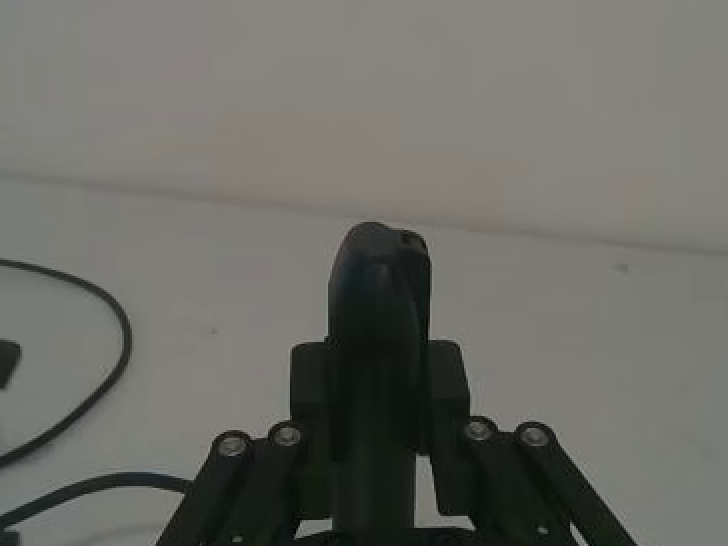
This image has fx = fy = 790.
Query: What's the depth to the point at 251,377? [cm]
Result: Somewhere near 43.0 cm.
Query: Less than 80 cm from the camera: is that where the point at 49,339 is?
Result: yes
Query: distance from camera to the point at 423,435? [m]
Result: The point at 423,435 sits about 0.159 m away.
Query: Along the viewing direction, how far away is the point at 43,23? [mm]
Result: Maybe 572 mm.
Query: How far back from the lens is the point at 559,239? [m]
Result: The camera is 0.567 m from the point at 559,239.
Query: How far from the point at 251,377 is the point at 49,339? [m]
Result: It's about 0.122 m.
